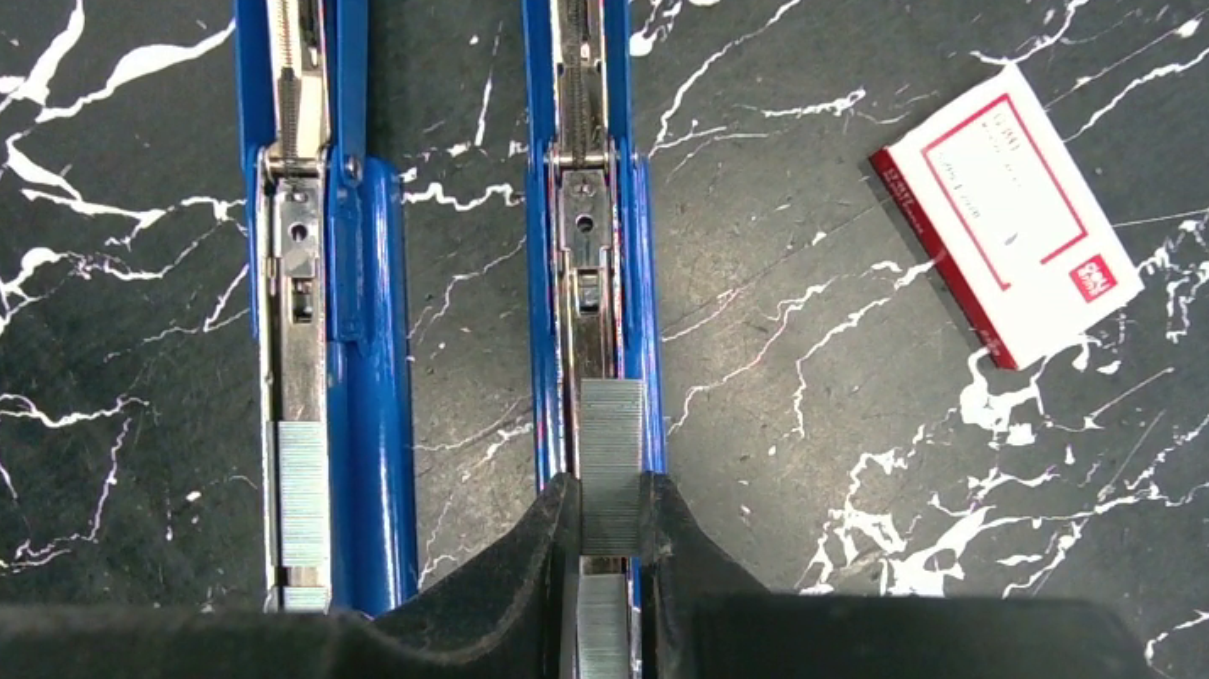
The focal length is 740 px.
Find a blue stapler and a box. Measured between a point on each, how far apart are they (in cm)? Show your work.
Blue stapler: pixel (322, 192), depth ≈ 16.7 cm
Box: pixel (989, 192), depth ≈ 18.5 cm
Difference across the image ≈ 16.1 cm
Depth difference = 18.5 - 16.7 = 1.8 cm
Distance = sqrt(difference across the image^2 + depth difference^2) = sqrt(16.1^2 + 1.8^2) = 16.2 cm
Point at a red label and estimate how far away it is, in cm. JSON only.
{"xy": [1094, 280], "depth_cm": 18.8}
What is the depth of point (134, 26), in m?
0.19
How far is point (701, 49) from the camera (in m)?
0.19
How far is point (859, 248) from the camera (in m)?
0.20
